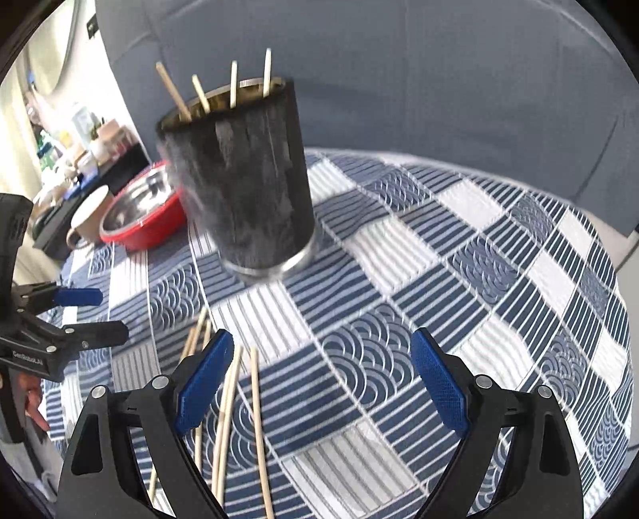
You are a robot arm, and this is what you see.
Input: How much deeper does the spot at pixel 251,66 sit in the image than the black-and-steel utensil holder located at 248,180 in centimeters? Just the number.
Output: 10.9
